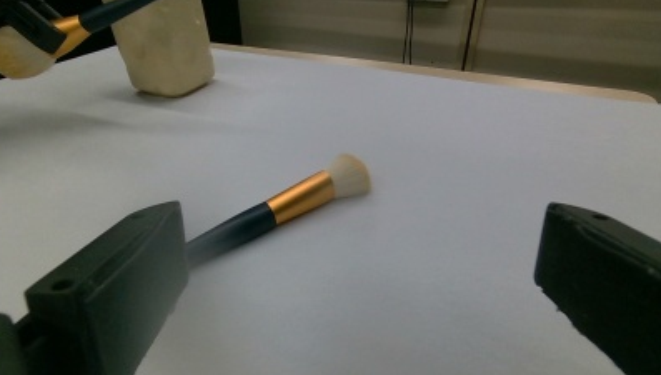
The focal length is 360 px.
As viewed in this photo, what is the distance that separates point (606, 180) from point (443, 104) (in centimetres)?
16.7

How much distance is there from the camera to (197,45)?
416 millimetres

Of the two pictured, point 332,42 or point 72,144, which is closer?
point 72,144

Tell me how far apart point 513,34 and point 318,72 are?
1.19 metres

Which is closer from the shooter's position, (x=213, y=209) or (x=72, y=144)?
(x=213, y=209)

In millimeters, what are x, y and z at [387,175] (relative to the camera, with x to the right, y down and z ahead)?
(43, -9, 275)

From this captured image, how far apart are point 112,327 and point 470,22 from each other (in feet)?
5.14

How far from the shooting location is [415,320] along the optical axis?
0.570ft

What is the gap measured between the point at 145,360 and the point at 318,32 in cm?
163.0

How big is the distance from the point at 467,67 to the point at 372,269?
147.5cm

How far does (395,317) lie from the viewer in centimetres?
17.6

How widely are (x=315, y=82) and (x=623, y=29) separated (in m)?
1.32

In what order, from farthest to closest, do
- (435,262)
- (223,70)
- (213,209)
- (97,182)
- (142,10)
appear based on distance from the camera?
1. (223,70)
2. (142,10)
3. (97,182)
4. (213,209)
5. (435,262)

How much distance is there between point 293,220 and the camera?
0.24m

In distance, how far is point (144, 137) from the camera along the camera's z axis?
13.42 inches

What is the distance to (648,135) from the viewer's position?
312 mm

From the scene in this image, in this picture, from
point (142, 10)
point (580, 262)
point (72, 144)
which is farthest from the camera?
point (142, 10)

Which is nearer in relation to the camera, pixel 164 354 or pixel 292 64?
pixel 164 354

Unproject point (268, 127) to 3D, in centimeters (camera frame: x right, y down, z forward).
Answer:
(-5.9, -5.8, 34.8)

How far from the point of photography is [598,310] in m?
0.07

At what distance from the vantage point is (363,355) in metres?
0.16

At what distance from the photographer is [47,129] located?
361mm

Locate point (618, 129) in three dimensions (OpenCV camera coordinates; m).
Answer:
(0.257, -0.052, 0.323)
